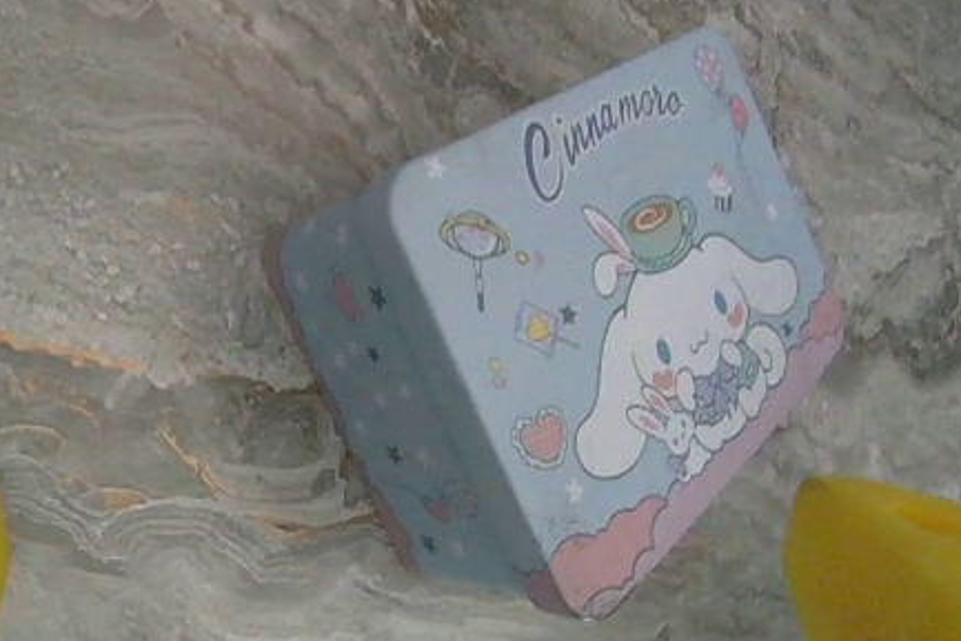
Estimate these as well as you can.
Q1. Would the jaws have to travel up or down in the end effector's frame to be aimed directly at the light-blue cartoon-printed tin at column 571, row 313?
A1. down

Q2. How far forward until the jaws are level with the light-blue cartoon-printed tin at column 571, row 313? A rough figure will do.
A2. 13 cm

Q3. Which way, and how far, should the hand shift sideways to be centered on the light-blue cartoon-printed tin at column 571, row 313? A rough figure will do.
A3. 5 cm right

